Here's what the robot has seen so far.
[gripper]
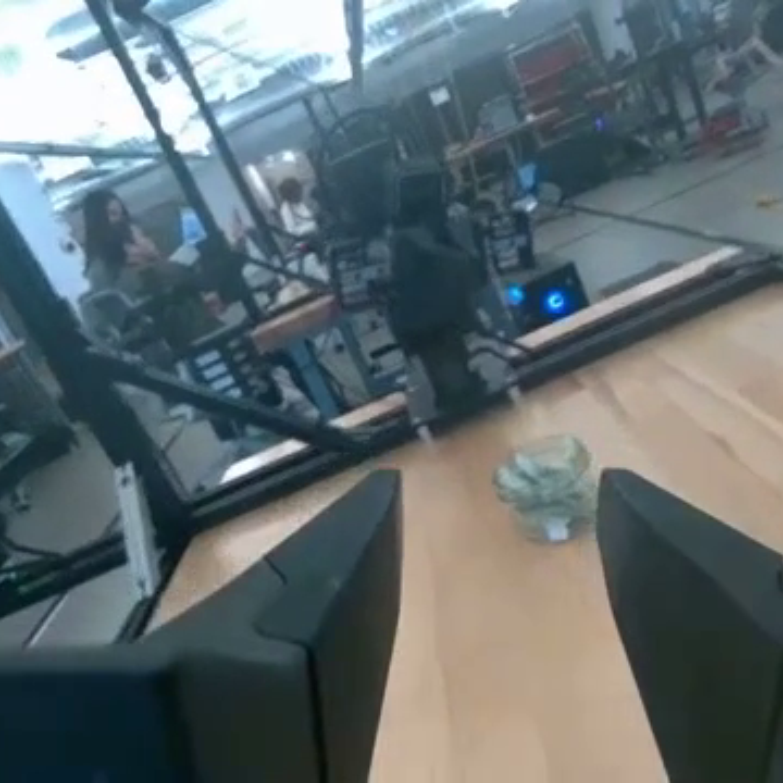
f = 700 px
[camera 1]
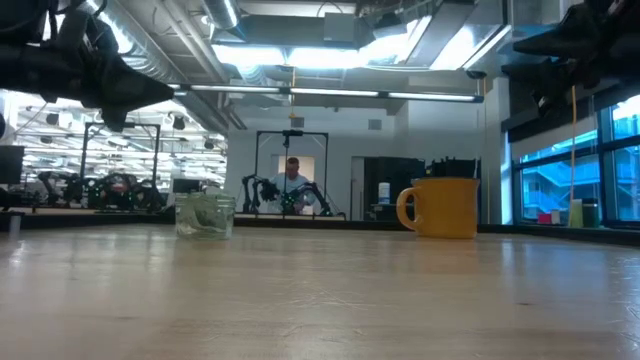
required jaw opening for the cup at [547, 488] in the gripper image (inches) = 2.5
